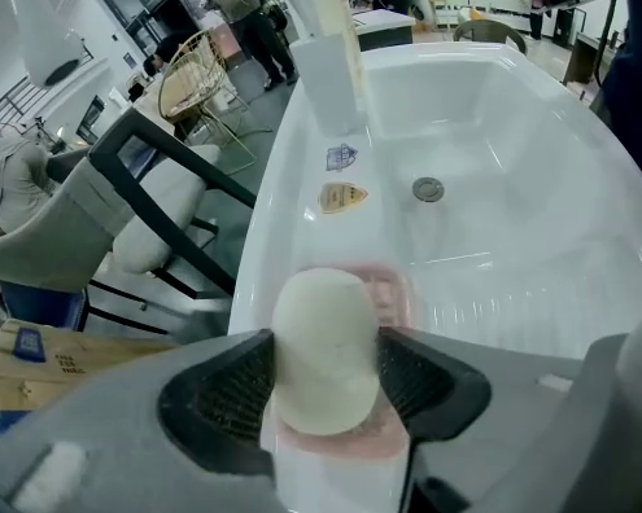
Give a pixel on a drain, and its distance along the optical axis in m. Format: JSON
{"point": [427, 187], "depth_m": 0.32}
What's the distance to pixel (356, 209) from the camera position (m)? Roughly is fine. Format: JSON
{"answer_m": 0.17}
